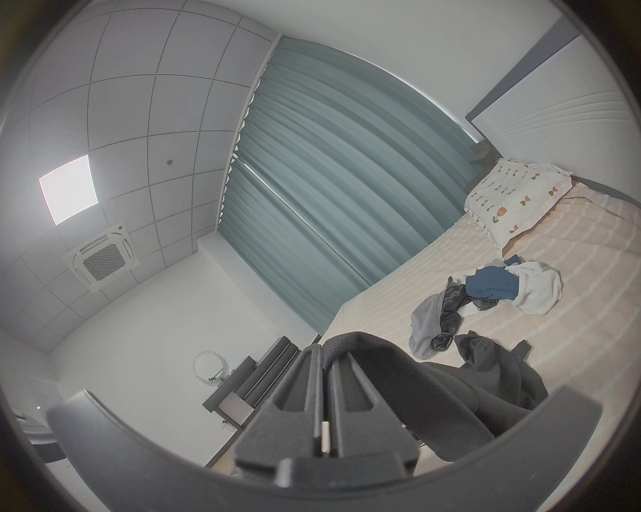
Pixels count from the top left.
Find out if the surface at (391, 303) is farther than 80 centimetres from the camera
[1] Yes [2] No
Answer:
[1]
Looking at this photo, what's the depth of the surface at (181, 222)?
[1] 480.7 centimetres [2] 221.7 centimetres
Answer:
[2]
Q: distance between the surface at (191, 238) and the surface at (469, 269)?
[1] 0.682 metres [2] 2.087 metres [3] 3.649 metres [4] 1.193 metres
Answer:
[3]
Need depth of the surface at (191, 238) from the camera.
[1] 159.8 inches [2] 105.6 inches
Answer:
[2]
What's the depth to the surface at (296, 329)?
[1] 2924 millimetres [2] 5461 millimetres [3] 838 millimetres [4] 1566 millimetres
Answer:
[1]
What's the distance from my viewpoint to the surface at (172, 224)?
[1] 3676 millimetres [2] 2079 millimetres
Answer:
[2]
